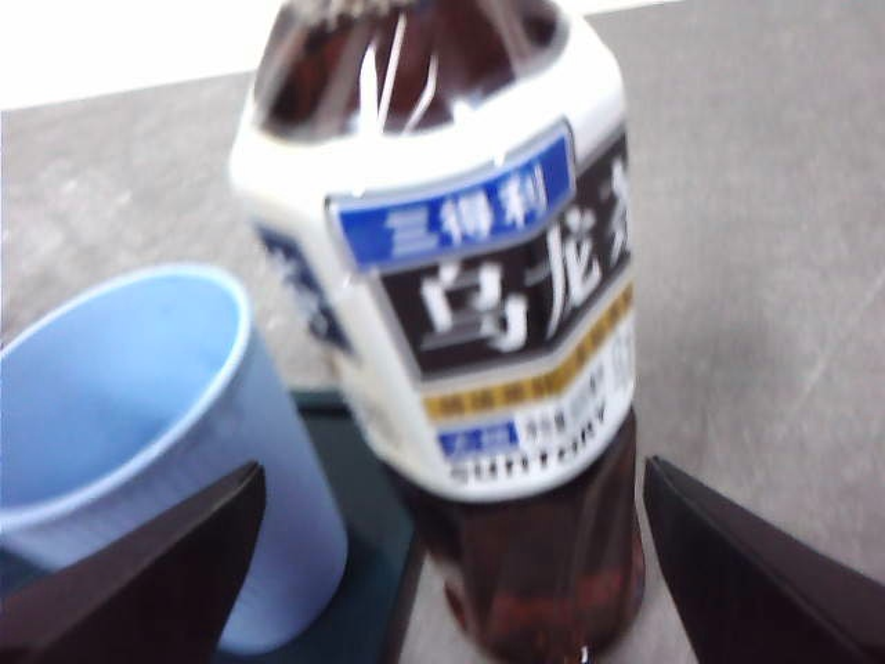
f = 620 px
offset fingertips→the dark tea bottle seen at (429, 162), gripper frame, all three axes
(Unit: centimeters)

Go 0.4 centimeters to the left, 6.4 centimeters up and 2.5 centimeters back.

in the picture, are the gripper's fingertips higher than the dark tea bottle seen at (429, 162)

No.

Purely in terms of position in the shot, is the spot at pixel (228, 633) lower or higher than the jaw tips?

In the shot, the spot at pixel (228, 633) appears lower than the jaw tips.

